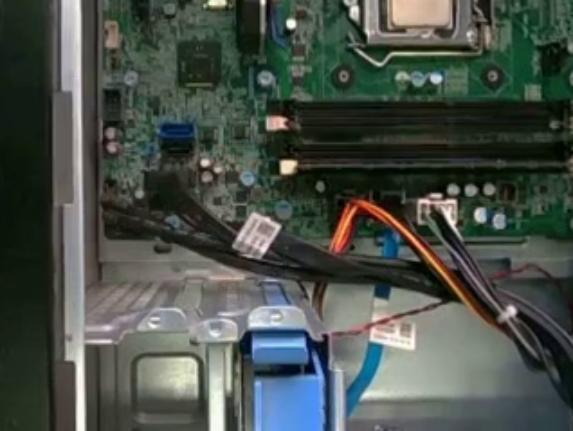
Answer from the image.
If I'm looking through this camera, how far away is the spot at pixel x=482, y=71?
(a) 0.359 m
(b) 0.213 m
a
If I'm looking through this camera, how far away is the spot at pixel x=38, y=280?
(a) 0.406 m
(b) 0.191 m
b
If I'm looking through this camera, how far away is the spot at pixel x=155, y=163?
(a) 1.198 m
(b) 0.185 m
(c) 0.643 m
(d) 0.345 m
d
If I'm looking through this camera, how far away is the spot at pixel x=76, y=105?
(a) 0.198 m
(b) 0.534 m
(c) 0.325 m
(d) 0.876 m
a
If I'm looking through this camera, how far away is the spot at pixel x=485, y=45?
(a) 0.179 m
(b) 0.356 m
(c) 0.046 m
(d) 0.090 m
b
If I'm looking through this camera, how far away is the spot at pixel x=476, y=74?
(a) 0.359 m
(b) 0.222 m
a
